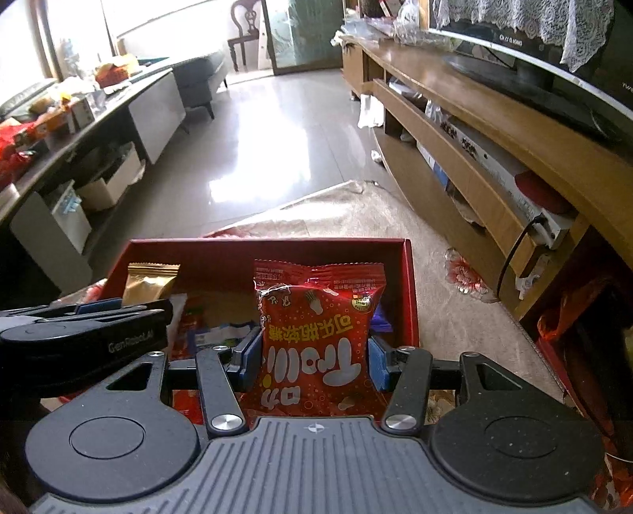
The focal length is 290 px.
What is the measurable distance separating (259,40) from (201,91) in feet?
4.929

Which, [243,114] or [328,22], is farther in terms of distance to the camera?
[328,22]

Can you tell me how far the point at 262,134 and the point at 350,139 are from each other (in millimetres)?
402

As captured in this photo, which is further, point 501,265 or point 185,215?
point 185,215

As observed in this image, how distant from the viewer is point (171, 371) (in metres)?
0.083

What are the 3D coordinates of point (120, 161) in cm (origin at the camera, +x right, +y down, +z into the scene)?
(-62.6, -34.0, 75.2)

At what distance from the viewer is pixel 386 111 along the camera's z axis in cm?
76.0

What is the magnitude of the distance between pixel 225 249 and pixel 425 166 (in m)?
0.602

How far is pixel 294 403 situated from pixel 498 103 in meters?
0.482

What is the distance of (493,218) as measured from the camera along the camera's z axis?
31.7cm

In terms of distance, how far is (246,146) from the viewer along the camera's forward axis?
1.134 m

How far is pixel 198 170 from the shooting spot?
1055 millimetres

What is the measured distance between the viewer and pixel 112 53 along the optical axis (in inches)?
61.21

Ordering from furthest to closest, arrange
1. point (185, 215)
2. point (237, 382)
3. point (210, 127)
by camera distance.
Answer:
point (210, 127) → point (185, 215) → point (237, 382)

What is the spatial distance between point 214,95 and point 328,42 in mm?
1305

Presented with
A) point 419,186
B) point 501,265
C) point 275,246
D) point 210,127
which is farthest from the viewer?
point 210,127

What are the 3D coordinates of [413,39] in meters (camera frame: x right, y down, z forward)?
(0.318, -0.746, 0.716)

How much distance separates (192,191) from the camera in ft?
3.119

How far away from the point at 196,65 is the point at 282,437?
1674 millimetres

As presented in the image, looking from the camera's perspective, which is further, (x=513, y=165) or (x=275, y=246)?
(x=513, y=165)

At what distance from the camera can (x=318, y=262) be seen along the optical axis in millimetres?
243

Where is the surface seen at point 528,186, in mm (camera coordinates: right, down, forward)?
(262, -101, 286)

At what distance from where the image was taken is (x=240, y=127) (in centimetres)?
130.0
